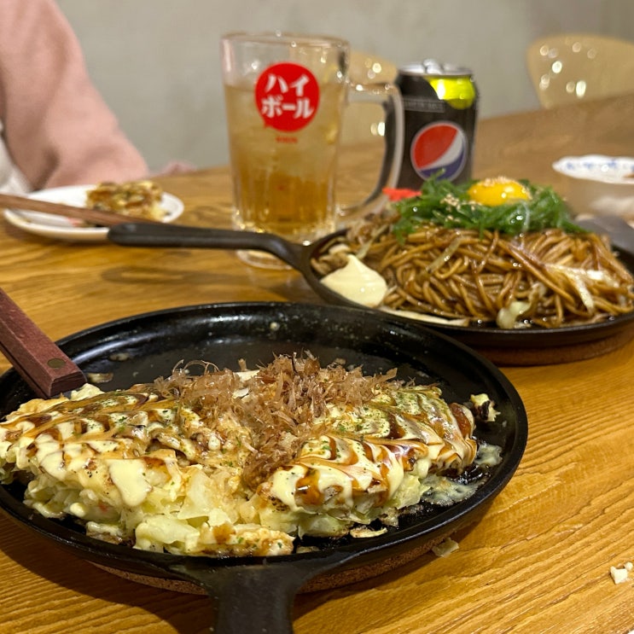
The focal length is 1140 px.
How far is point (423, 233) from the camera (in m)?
0.74
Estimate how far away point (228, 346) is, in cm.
65.3
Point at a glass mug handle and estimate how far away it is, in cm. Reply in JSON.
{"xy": [390, 148], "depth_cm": 83.7}
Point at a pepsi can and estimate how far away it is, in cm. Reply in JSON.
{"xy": [437, 123], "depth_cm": 84.5}
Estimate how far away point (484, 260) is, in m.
0.72
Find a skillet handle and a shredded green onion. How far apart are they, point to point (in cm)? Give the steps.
Skillet handle: pixel (205, 240), depth: about 72.8 cm
Shredded green onion: pixel (481, 216), depth: about 73.5 cm
Gap across the image: about 17.8 cm
Depth gap = 73.5 - 72.8 = 0.7 cm
Straight-line distance = sqrt(gap across the image^2 + depth gap^2) = sqrt(17.8^2 + 0.7^2) = 17.8 cm
